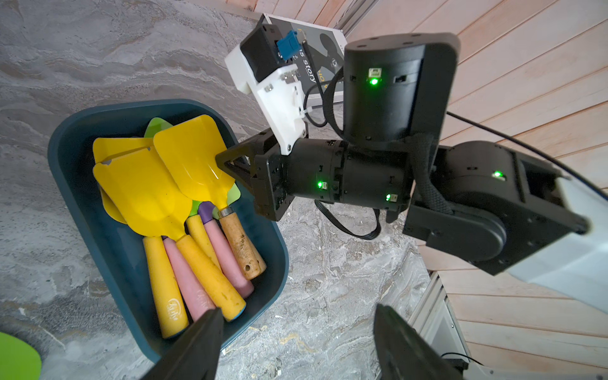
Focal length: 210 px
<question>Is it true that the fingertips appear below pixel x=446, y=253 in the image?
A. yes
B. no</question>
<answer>A.</answer>
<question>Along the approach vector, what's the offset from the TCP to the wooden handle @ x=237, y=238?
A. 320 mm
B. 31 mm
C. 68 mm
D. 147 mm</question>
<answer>D.</answer>
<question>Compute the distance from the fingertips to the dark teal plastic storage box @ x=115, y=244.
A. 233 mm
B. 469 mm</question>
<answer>A.</answer>
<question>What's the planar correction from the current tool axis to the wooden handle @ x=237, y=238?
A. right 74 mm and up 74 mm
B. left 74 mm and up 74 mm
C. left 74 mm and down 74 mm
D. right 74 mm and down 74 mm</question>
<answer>C.</answer>
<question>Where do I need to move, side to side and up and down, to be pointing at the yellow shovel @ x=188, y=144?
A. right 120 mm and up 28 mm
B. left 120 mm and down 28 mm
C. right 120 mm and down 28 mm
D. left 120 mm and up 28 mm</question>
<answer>D.</answer>
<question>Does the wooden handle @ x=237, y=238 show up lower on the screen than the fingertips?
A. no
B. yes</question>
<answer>A.</answer>
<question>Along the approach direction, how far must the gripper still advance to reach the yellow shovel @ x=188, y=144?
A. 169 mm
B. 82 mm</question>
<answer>A.</answer>
